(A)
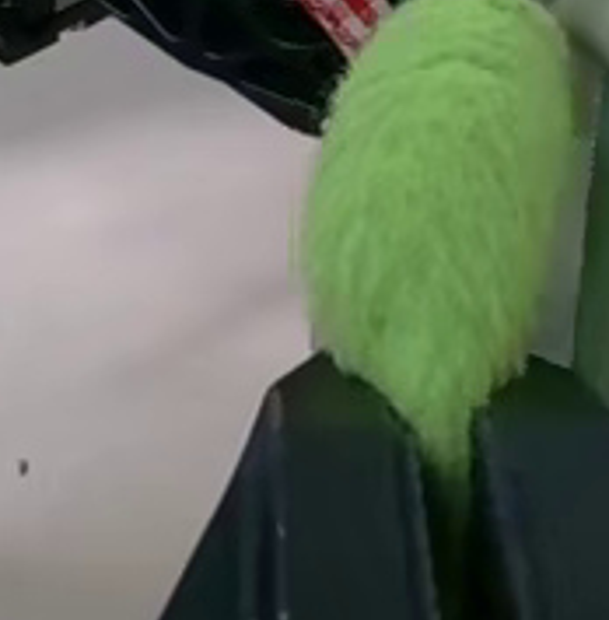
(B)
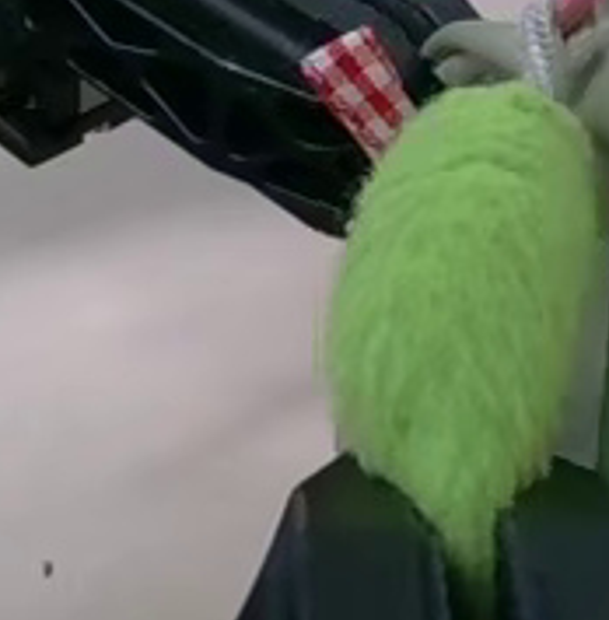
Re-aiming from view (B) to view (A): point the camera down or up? Down.
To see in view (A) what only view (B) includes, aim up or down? Up.
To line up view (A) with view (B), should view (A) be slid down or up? Down.
